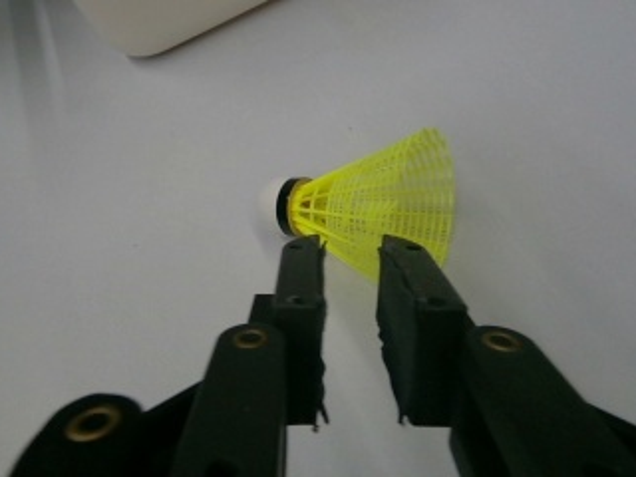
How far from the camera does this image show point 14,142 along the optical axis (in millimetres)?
274

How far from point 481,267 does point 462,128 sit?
0.07 meters

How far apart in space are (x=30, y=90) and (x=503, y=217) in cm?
31.7

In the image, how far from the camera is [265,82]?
256 millimetres

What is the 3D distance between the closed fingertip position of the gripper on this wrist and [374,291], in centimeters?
7.4

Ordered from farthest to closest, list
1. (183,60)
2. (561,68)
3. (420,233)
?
(183,60) → (561,68) → (420,233)

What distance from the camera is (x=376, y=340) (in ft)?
0.57

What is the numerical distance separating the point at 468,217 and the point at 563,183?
44mm

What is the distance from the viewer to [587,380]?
153 millimetres

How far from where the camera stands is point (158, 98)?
0.878 ft

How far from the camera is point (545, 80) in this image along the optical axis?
22.0cm

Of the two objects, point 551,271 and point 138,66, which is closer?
point 551,271

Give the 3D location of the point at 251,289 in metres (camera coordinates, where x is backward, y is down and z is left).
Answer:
(-0.194, 0.023, 0.030)

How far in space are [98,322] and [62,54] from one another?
22.2cm

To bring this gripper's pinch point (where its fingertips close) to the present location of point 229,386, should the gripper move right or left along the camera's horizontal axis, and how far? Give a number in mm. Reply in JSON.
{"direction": "left", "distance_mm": 19}

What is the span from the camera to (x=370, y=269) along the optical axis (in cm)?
16.5

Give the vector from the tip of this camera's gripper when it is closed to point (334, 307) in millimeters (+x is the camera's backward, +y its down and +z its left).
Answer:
(-70, 22, -1)

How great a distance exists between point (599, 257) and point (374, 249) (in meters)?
0.09

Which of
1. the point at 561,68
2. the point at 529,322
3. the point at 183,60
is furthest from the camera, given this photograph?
the point at 183,60

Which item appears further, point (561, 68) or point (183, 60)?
point (183, 60)

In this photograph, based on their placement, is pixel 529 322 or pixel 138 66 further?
pixel 138 66

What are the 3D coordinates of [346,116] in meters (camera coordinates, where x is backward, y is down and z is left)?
(-0.232, -0.065, -0.015)

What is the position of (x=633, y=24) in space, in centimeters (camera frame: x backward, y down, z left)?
(-22.6, -11.1, -16.3)

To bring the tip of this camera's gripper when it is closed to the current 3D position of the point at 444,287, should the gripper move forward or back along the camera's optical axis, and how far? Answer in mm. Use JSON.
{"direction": "back", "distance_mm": 30}

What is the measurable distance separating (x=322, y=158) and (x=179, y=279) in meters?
0.09

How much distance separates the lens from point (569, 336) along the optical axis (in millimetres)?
160

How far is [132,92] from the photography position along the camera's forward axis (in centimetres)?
27.5
